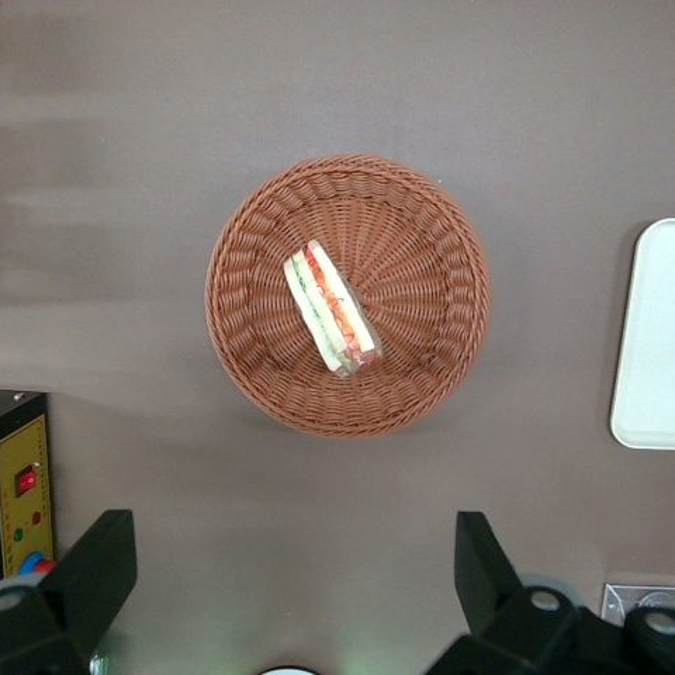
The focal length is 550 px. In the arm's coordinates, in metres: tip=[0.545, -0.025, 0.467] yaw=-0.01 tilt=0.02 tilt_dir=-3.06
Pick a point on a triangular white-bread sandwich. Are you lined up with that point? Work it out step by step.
Triangular white-bread sandwich: at (346, 341)
Where the gripper would land: (332, 338)
Error right in the image ≈ 0.013 m
Error up in the image ≈ -0.002 m
Image right, in the arm's axes = (cos(yaw), sin(yaw)) = (cos(-0.01), sin(-0.01)) = (1.000, -0.010)
Image up, in the arm's axes = (-sin(yaw), cos(yaw)) = (0.010, 1.000)
Move = error right · image right + error up · image up = 0.013 · (1.000, -0.010) + (-0.002) · (0.010, 1.000) = (0.013, -0.002) m
Goal = tip + move = (0.545, -0.025) + (0.013, -0.002) = (0.558, -0.027) m
Length of the move = √(0.013² + (-0.002)²) = 0.013 m
Lined up (within 0.02 m)? 0.013 < 0.02, so yes
